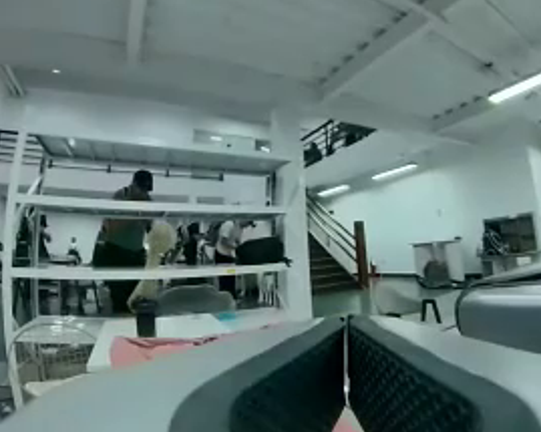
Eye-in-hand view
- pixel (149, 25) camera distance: 226.8cm
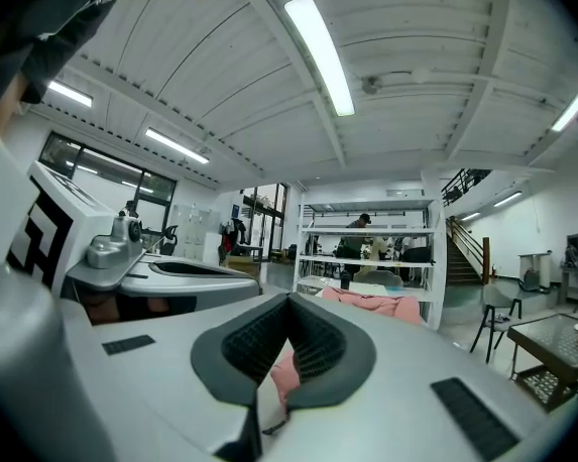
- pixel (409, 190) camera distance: 584.8cm
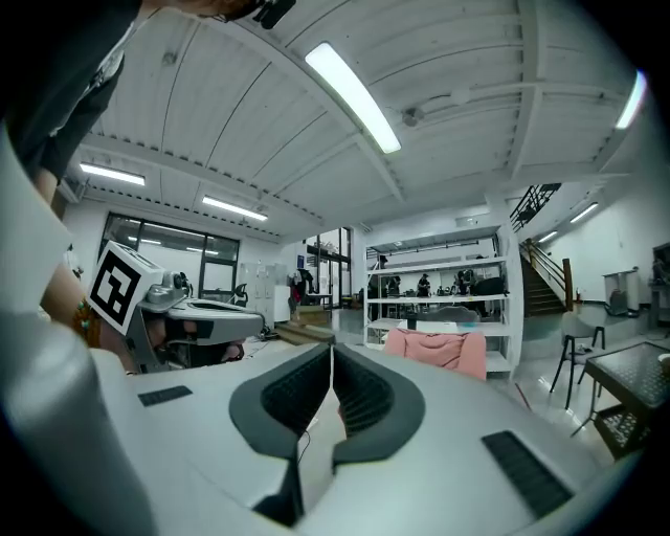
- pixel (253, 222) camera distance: 399.2cm
